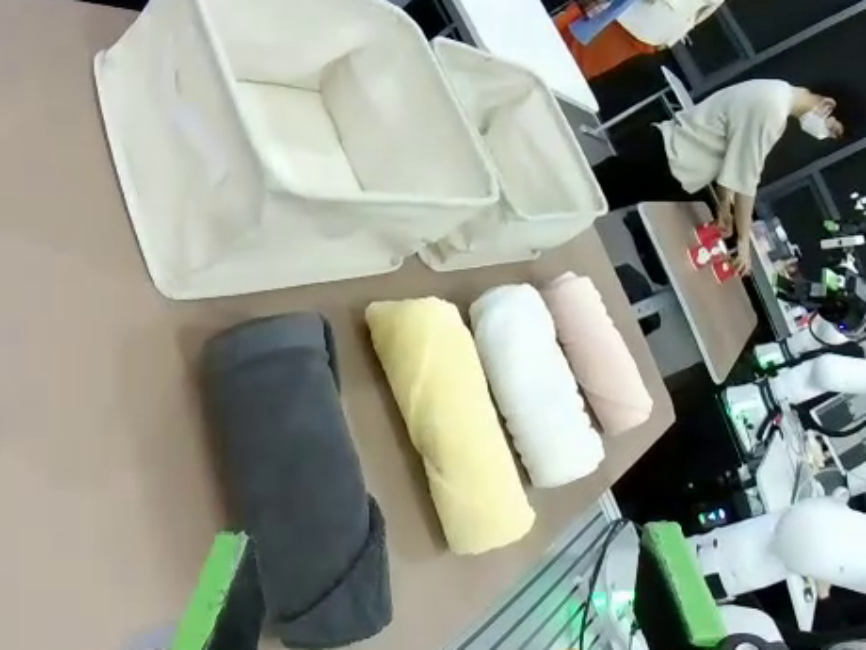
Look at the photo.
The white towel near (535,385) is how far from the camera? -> Looks like 26.1 in.
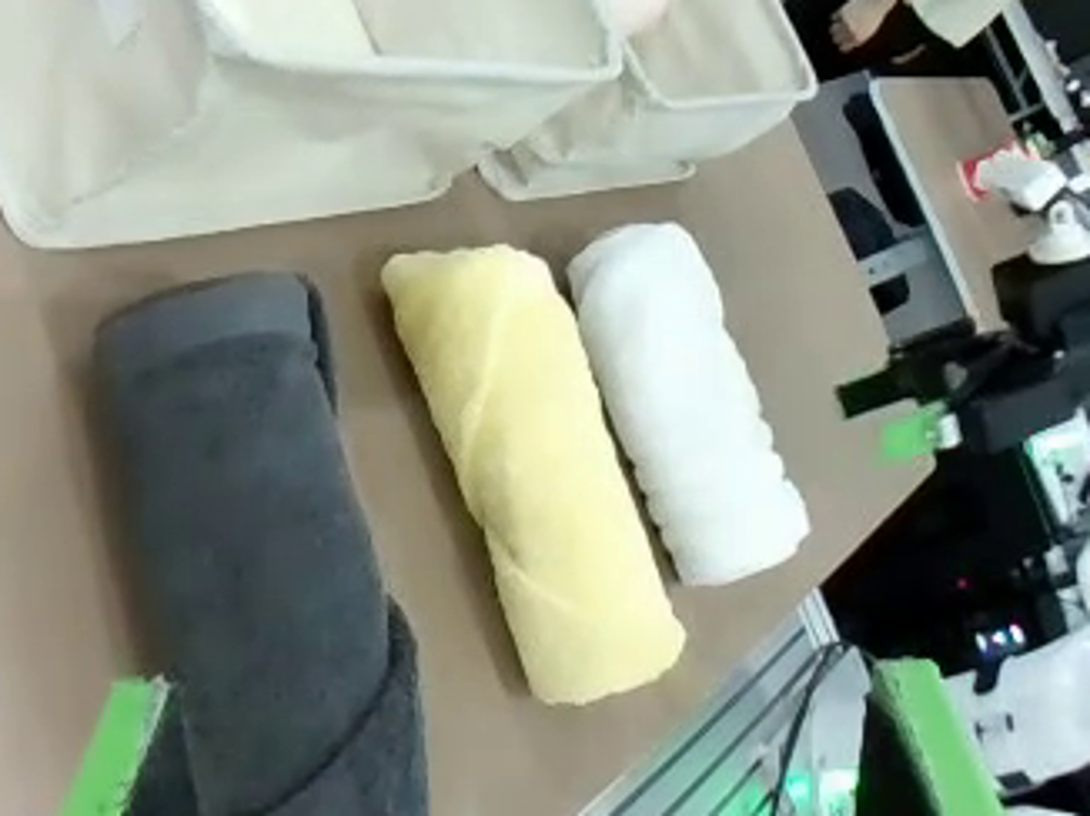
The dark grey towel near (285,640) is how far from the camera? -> Looks like 15.1 in.
